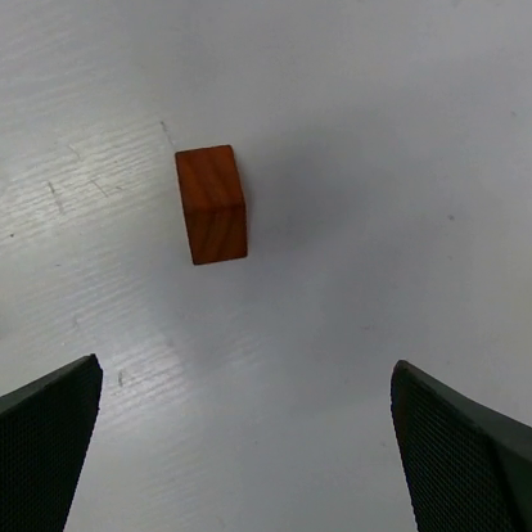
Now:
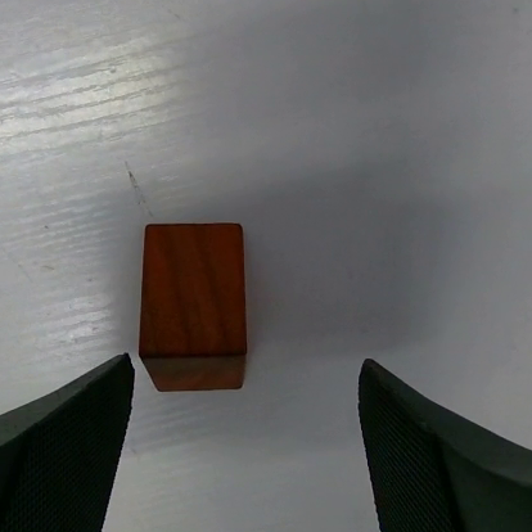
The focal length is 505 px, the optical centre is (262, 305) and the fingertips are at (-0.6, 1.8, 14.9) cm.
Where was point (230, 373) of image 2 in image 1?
[238, 234]
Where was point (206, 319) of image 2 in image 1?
[220, 192]
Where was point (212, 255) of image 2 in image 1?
[217, 162]
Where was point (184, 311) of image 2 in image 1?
[206, 191]
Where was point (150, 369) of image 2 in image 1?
[190, 233]
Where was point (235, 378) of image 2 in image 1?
[242, 242]
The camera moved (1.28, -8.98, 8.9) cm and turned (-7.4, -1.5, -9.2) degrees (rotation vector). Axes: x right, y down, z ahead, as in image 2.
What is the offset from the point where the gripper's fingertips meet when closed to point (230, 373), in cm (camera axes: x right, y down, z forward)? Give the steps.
Match in image 1: (238, 234)
Lens distortion: small
Corrected for the turn = (238, 234) rotated by (7.4, 1.5, 9.2) degrees = (268, 164)
Shift in y = 164 - 373 = -209 px
Pixels from centre = 164 - 305 = -141 px
Depth = (focal length * move down - pixels from centre * move ahead) / shift = (505 * (-8.98) - (-141) * 8.9) / (-209) = (-4534.9 - (-1254.9)) / (-209) = -3280 / (-209) = 15.7 cm
Right of the camera = (x - centre x) * depth / focal length = (230 - 262) * 15.7 / 505 = -1.0 cm
Down from the camera = (y - centre y) * depth / focal length = (373 - 305) * 15.7 / 505 = 2.1 cm
Offset = (right, down, depth) - fingertips = (-1.0, 2.1, 15.7) - (-0.6, 1.8, 14.9) = (-0.4, 0.3, 0.8) cm
Would the fingertips close on that exact spot? yes
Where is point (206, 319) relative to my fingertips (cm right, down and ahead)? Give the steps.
Match in image 1: (220, 192)
Lens distortion: small
Corrected for the turn = (220, 192) rotated by (7.4, 1.5, 9.2) degrees = (257, 117)
Shift in y = 117 - 319 = -202 px
Pixels from centre = 117 - 305 = -188 px
Depth = (focal length * move down - pixels from centre * move ahead) / shift = (505 * (-8.98) - (-188) * 8.9) / (-202) = (-4534.9 - (-1673.2)) / (-202) = -2861.7 / (-202) = 14.2 cm
Right of the camera = (x - centre x) * depth / focal length = (206 - 262) * 14.2 / 505 = -1.6 cm
Down from the camera = (y - centre y) * depth / focal length = (319 - 305) * 14.2 / 505 = 0.4 cm
Offset = (right, down, depth) - fingertips = (-1.6, 0.4, 14.2) - (-0.6, 1.8, 14.9) = (-1.0, -1.4, -0.7) cm
Would the fingertips close on that exact spot? maybe
